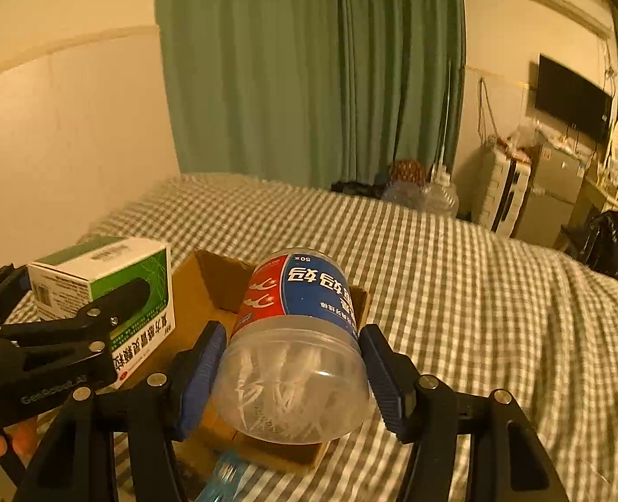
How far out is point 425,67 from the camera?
1535 millimetres

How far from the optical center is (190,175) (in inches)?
24.67

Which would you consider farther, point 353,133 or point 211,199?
point 353,133

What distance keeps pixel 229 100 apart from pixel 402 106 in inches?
56.85

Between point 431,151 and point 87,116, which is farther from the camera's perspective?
point 431,151

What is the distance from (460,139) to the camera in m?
1.635

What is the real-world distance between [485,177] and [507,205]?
22.9 cm

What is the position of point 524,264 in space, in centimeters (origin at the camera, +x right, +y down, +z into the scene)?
(38.0, 2.0, 36.8)

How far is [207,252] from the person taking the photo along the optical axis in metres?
0.313

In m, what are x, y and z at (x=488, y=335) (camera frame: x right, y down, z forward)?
(0.246, 0.113, 0.299)

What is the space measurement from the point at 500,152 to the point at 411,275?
1.456 metres

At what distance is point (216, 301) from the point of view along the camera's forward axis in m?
0.357

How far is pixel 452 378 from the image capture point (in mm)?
266

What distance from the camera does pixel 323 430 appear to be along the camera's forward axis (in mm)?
101

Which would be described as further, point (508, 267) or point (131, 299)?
point (508, 267)

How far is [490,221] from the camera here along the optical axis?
143.9 cm

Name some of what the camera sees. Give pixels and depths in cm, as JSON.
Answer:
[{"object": "red-and-blue label", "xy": [315, 296], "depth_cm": 11.5}, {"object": "blue blister pack", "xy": [222, 483], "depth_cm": 17.3}]

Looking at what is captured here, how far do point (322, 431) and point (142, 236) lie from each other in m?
0.488
